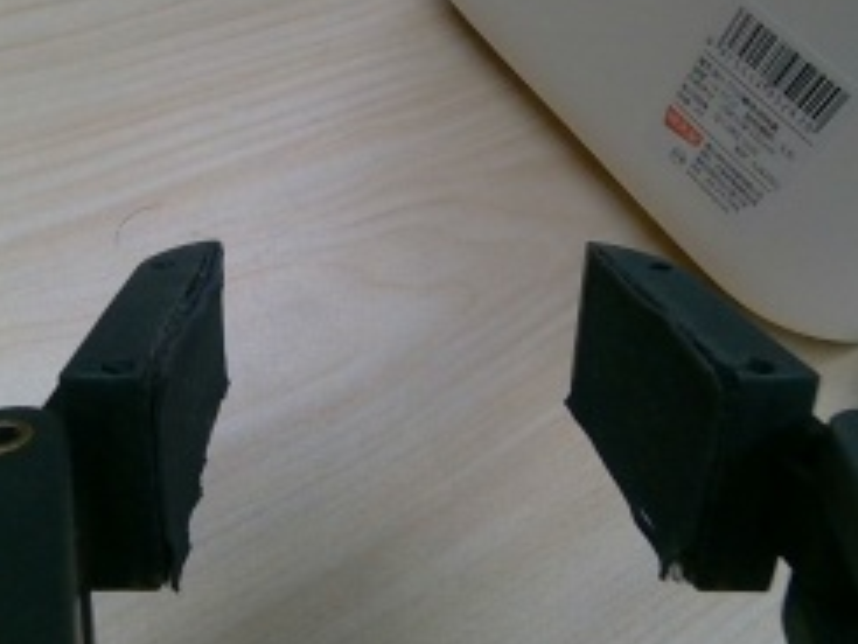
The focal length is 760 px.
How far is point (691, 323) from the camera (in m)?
0.081
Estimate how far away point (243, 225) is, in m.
0.178
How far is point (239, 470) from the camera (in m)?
0.145
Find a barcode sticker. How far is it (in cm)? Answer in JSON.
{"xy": [758, 99], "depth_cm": 13.6}
